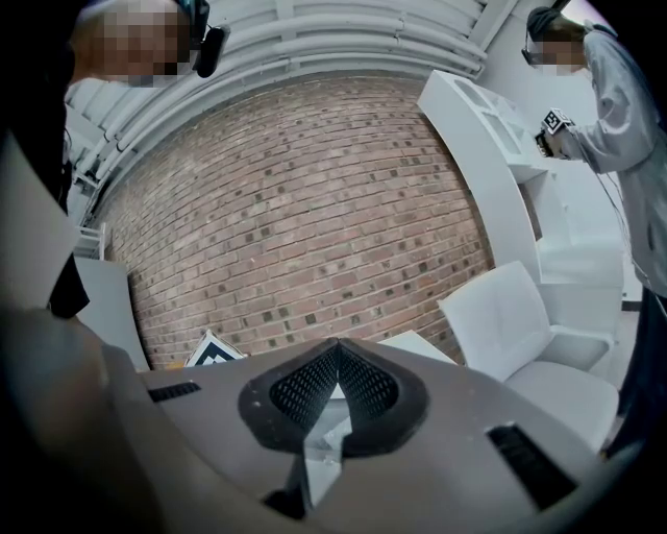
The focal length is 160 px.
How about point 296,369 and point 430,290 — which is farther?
point 430,290

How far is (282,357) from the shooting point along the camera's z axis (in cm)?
7.7

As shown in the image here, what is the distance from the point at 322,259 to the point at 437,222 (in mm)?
584

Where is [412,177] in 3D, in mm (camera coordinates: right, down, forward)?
(390, -437, 698)

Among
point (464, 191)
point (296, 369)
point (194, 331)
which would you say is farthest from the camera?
point (464, 191)

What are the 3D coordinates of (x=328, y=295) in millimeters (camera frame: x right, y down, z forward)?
(-28, 133, 649)

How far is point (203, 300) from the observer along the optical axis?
0.631 meters

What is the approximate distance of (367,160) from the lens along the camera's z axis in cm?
69.7

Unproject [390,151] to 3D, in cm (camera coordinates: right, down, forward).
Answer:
(28.9, -59.2, 70.6)

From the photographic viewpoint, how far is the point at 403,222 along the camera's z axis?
0.679 meters

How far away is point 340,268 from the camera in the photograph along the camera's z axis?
25.88 inches

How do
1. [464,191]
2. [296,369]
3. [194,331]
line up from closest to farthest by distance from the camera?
[296,369] < [194,331] < [464,191]

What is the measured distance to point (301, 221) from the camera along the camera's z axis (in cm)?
66.6

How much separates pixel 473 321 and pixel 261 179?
1027mm

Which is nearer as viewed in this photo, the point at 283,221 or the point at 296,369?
the point at 296,369

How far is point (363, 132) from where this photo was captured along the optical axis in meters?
0.710

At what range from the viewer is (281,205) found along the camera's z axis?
0.669m

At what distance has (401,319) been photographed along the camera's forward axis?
650mm

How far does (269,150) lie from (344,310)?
880 mm

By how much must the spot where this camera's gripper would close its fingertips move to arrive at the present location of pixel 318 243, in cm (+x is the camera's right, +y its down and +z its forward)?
(-6.5, -13.9, 55.5)

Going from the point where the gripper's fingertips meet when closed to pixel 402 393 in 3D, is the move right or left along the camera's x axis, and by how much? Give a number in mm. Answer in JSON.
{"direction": "right", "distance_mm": 33}

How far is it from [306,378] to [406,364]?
5.2 cm

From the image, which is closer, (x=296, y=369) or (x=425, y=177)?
(x=296, y=369)

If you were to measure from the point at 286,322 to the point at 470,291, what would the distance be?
2.338 feet

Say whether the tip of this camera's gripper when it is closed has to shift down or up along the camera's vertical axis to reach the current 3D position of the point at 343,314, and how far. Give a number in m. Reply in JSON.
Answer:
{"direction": "down", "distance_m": 0.160}

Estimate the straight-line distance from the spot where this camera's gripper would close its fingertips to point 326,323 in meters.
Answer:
0.572

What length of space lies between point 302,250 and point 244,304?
0.357 metres
